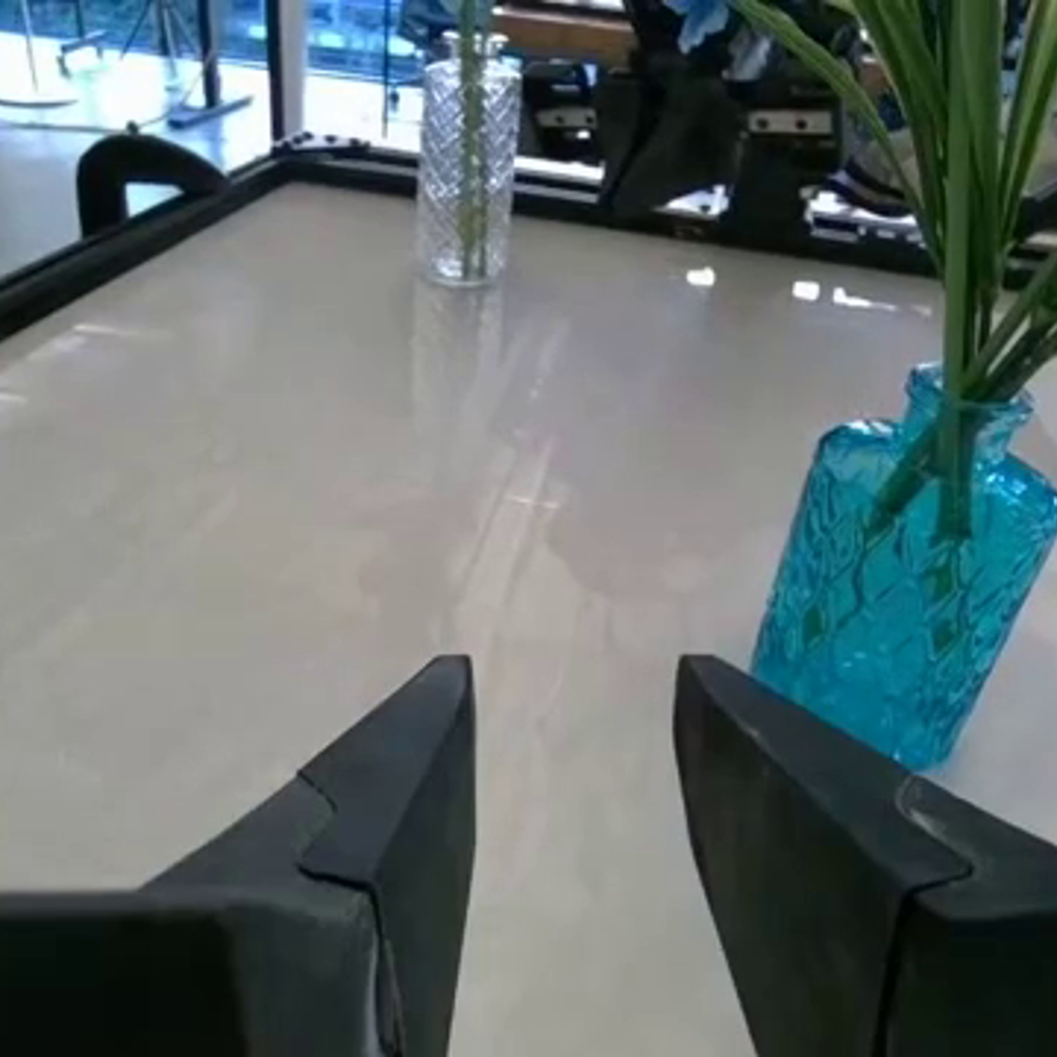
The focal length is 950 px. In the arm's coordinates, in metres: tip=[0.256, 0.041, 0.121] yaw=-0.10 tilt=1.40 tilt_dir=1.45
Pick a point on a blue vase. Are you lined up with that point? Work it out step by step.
Blue vase: pixel (911, 559)
Where the gripper would land if lowered vertically: below the picture
Gap right in the picture: about 0.105 m
Gap up in the picture: about 0.125 m
Picture right, in the arm's axes = (cos(yaw), sin(yaw)) = (cos(-0.10), sin(-0.10)) = (0.995, -0.100)
Picture up, in the arm's axes = (-sin(yaw), cos(yaw)) = (0.100, 0.995)
Move = gap right * picture right + gap up * picture up = 0.105 * (0.995, -0.100) + 0.125 * (0.100, 0.995) = (0.117, 0.114) m
Goal = tip + move = (0.256, 0.041) + (0.117, 0.114) = (0.373, 0.155) m
Length of the move = sqrt(0.117^2 + 0.114^2) = 0.163 m
Lined up (within 0.02 m)? 0.163 >= 0.02, so no
